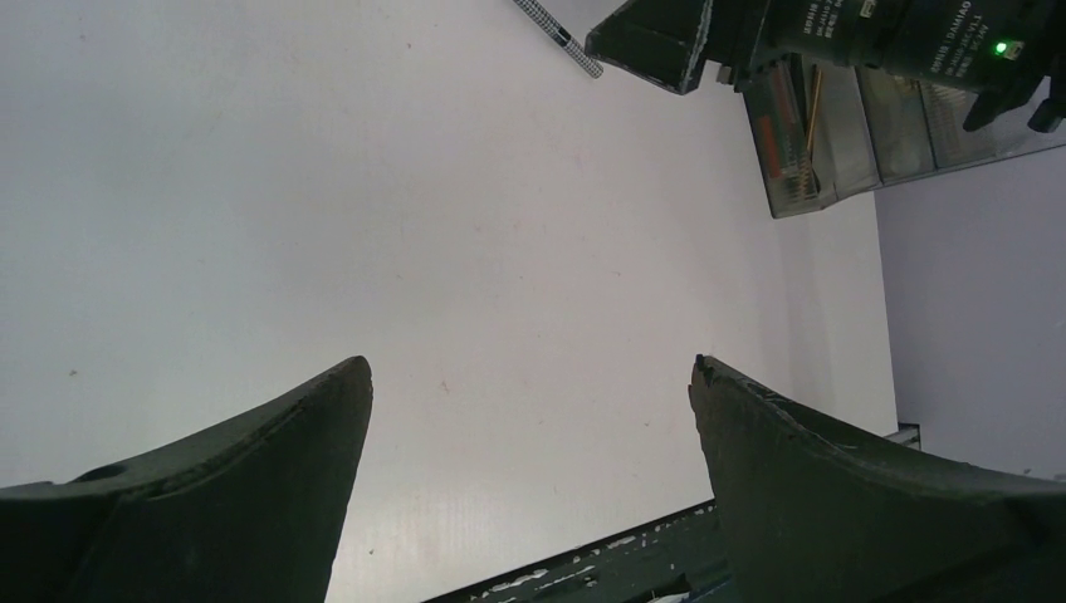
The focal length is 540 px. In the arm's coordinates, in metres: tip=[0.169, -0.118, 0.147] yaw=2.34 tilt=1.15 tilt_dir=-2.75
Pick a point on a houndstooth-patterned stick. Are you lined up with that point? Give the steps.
Houndstooth-patterned stick: at (565, 37)
Spot straight below the gripper: (345, 372)
Offset right in the image ≈ 0.141 m
Offset up in the image ≈ 0.231 m
Image right, in the arm's axes = (cos(yaw), sin(yaw)) = (cos(2.34), sin(2.34)) = (-0.696, 0.718)
Image up, in the arm's axes = (-sin(yaw), cos(yaw)) = (-0.718, -0.696)
Move = offset right · image right + offset up · image up = 0.141 · (-0.696, 0.718) + 0.231 · (-0.718, -0.696) = (-0.264, -0.060) m
Goal = tip + move = (0.169, -0.118) + (-0.264, -0.060) = (-0.095, -0.178) m
Length of the move = √((-0.264)² + (-0.060)²) = 0.271 m
Lined up (within 0.02 m)? 0.271 ≥ 0.02, so no
